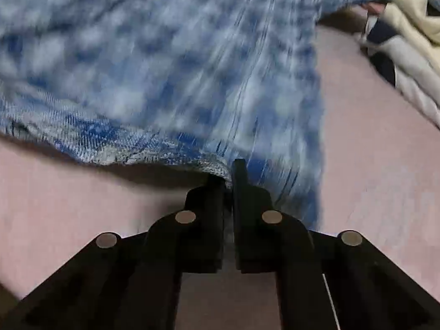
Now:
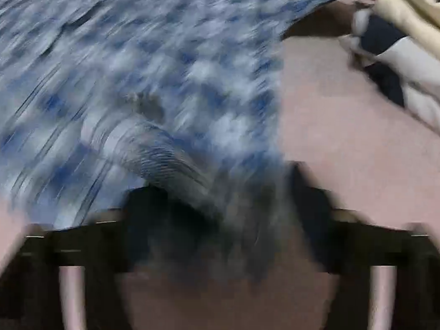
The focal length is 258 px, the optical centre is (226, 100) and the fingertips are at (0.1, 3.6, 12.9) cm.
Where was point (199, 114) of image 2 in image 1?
[262, 58]
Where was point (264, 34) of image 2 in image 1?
[303, 18]
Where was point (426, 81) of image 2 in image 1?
[409, 67]
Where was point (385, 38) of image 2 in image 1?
[384, 34]
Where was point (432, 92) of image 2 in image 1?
[413, 76]
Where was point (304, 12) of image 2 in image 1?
[332, 9]
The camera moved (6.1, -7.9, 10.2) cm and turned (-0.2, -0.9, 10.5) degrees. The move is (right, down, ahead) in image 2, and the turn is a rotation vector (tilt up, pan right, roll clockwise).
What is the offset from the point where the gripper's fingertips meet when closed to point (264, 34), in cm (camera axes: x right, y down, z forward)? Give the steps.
Same point in image 1: (303, 18)
Lens distortion: too large to triangulate
Depth by eye ≈ 27.8 cm
Right of the camera ≈ 4.2 cm
Down from the camera ≈ -7.3 cm
From the fingertips = (right, down, depth) - fingertips = (4.2, -7.3, 27.8) - (0.1, 3.6, 12.9) = (4.1, -10.9, 14.9) cm
Is that point where the fingertips would close? no
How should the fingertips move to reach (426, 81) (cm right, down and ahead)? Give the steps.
Same point in image 1: (409, 67)
Lens distortion: too large to triangulate
Depth by eye ≈ 19.8 cm
Right of the camera ≈ 19.8 cm
Down from the camera ≈ -1.8 cm
From the fingertips = (right, down, depth) - fingertips = (19.8, -1.8, 19.8) - (0.1, 3.6, 12.9) = (19.7, -5.4, 6.9) cm
Is that point where the fingertips would close? no
